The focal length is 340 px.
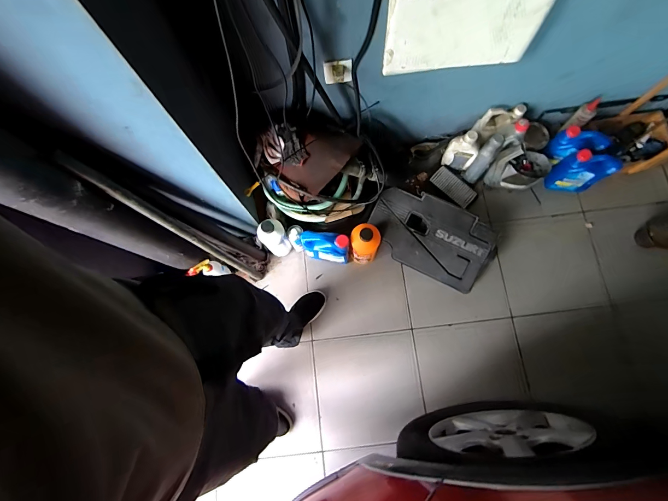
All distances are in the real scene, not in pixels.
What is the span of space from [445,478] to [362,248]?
0.736 metres

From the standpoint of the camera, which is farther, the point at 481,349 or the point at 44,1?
the point at 481,349

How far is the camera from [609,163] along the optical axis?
1195 millimetres

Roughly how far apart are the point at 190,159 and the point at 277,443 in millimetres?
1098

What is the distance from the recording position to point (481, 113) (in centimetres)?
129.0

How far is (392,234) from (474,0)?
30.19 inches

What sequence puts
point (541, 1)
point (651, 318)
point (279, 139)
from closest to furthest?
point (541, 1), point (279, 139), point (651, 318)

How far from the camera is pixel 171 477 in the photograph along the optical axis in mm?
340

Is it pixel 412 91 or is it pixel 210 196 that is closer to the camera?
pixel 210 196

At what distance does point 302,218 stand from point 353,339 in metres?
0.524

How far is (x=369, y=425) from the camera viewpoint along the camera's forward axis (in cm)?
129.7

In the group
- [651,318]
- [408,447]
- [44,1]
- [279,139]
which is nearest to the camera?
[44,1]

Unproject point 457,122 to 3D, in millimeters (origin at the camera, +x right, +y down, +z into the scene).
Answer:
(497, -510, 1345)

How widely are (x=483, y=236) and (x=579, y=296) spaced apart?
18.27 inches

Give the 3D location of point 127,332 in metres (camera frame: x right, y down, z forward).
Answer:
(-0.179, 0.072, 0.293)

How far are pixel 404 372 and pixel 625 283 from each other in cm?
91.9

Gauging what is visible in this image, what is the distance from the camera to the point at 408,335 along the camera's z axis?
1335 millimetres

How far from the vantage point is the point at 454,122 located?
4.415 feet

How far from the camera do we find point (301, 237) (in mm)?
1262

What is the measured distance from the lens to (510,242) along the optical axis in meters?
1.388

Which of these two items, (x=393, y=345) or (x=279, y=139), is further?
(x=393, y=345)

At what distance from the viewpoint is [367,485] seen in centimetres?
87.2

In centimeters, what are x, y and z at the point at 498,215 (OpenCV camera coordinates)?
(70.0, -14.6, 141.8)
